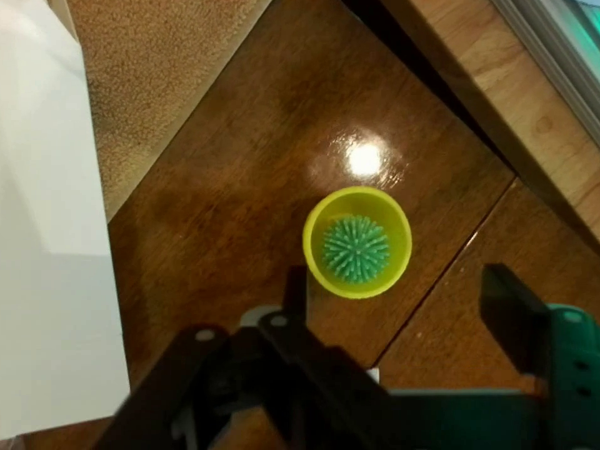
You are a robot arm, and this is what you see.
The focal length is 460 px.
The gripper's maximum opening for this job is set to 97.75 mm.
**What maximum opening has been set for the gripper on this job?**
97.75 mm

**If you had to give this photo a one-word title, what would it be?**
Robotics

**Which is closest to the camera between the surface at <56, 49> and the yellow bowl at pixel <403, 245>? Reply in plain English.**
Should be the surface at <56, 49>.

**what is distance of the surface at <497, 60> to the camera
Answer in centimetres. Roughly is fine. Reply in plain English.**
34 cm, roughly.

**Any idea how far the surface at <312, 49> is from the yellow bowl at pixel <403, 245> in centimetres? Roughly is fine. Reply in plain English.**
approx 13 cm

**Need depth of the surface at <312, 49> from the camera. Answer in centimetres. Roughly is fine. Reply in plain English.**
About 27 cm from the camera.

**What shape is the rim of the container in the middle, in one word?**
Round

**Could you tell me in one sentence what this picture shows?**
A gripper hovers above a brown, glossy tiled surface where a yellow round container holds a spiky green object, with a white sheet or panel off to the left.

